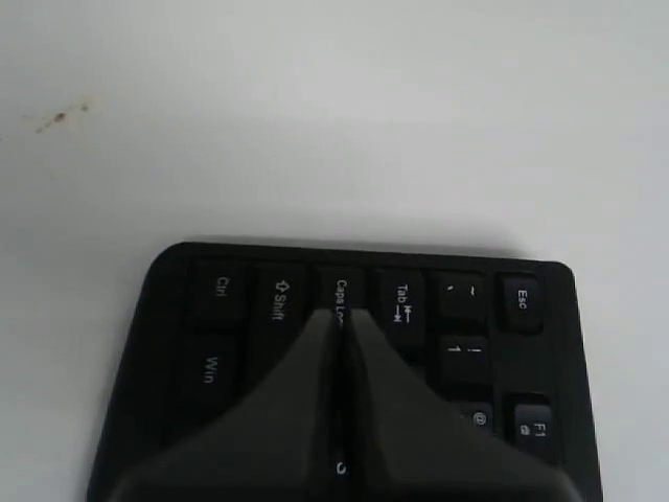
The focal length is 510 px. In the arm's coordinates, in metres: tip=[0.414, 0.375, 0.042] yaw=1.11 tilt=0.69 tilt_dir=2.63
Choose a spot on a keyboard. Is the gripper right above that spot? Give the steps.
Keyboard: pixel (486, 328)
Where the gripper would land: (327, 384)
Gap right in the picture ≈ 0.047 m
Gap up in the picture ≈ 0.017 m
Picture right, in the arm's axes = (cos(yaw), sin(yaw)) = (cos(1.11), sin(1.11)) = (0.445, 0.896)
Picture up, in the arm's axes = (-sin(yaw), cos(yaw)) = (-0.896, 0.445)
Move = gap right × picture right + gap up × picture up = 0.047 × (0.445, 0.896) + 0.017 × (-0.896, 0.445) = (0.006, 0.050) m
New position = tip + move = (0.414, 0.375) + (0.006, 0.050) = (0.420, 0.425) m
Length of the move = √(0.006² + 0.050²) = 0.050 m
Lined up (within 0.02 m)? 0.050 ≥ 0.02, so no
